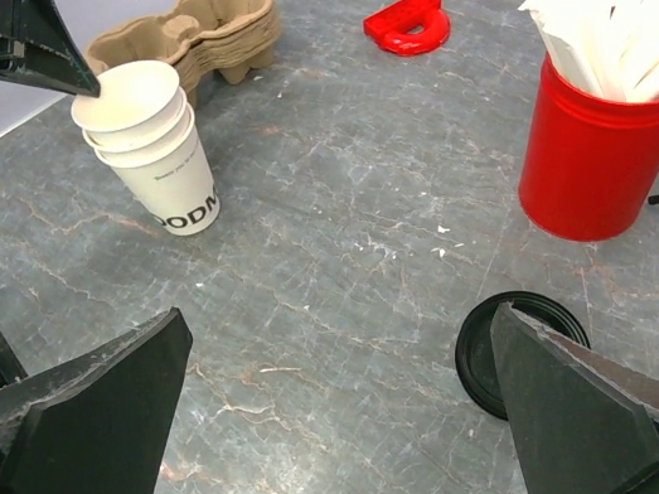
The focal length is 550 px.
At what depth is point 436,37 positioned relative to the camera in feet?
2.09

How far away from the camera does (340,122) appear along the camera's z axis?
59.5 centimetres

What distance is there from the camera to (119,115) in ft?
1.50

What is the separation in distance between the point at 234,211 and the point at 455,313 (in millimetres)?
240

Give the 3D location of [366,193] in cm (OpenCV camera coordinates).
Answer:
(3.6, -5.2, 53.2)

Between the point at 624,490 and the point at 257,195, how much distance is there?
1.628 ft

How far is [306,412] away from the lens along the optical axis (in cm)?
41.7

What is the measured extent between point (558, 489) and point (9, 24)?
41.5 centimetres

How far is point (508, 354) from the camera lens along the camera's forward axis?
135 mm

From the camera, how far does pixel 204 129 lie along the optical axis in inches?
24.55

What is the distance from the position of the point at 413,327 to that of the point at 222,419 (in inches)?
6.65

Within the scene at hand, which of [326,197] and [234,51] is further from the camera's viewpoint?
[234,51]

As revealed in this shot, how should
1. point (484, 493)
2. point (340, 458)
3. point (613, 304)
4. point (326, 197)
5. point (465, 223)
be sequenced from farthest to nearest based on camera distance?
1. point (326, 197)
2. point (465, 223)
3. point (613, 304)
4. point (340, 458)
5. point (484, 493)

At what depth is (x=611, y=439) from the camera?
3.27 inches

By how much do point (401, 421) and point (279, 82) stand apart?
425 millimetres

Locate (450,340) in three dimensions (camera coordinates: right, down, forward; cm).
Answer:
(9.7, 7.5, 43.1)

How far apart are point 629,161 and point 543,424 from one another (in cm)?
33.4

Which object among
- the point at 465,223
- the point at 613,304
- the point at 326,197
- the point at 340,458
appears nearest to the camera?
the point at 340,458

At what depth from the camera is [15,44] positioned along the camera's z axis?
1.229 ft

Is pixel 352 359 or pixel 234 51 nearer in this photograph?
pixel 352 359

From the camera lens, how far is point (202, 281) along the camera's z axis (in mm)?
504

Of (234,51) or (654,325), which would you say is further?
(234,51)

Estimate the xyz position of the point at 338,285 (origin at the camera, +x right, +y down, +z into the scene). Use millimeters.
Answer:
(8, 34, 477)
